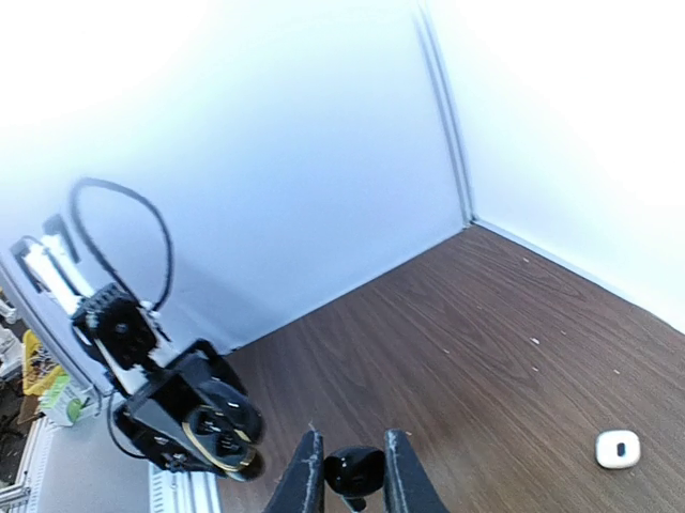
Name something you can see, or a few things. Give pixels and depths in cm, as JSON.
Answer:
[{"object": "case", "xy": [219, 433], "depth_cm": 17.3}, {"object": "black earbud", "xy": [355, 470], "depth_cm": 8.5}]

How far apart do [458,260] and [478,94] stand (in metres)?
0.347

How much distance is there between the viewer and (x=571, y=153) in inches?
20.17

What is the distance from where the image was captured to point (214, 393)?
18.3 cm

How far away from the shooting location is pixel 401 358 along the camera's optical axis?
1.848 feet

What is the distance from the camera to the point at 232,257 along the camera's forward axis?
70.7cm

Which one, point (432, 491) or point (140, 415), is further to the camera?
point (140, 415)

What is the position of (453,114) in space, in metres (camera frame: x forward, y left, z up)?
(0.758, -0.238, 0.315)

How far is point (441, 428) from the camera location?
0.433m

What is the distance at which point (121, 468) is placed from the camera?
492mm

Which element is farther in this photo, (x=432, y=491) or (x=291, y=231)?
(x=291, y=231)

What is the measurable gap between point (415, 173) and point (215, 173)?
434 mm

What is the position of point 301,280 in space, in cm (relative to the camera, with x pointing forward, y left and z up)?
(78.7, 10.1, -5.7)

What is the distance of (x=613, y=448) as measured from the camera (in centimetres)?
29.3

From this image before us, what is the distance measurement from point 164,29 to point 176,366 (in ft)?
1.895

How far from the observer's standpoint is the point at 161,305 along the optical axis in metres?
0.677

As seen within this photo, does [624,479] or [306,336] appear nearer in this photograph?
[624,479]

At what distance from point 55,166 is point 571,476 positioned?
915 mm
